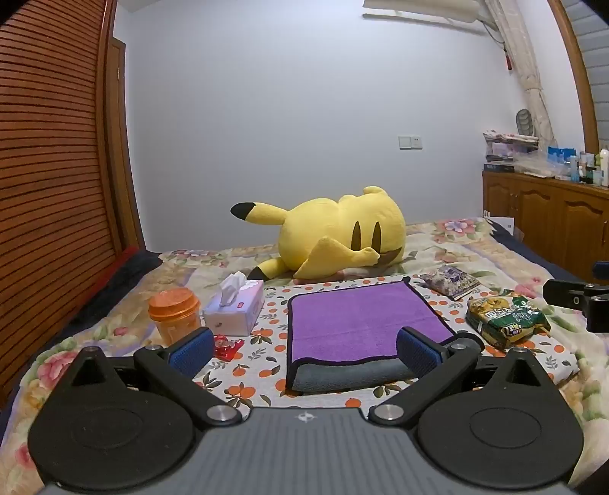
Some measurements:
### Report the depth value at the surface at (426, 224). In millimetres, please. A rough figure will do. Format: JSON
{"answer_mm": 1166}

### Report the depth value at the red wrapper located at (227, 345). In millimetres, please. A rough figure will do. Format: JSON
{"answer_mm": 481}

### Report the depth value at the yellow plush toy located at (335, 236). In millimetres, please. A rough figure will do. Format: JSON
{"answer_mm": 794}

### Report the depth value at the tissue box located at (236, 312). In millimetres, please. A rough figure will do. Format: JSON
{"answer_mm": 515}

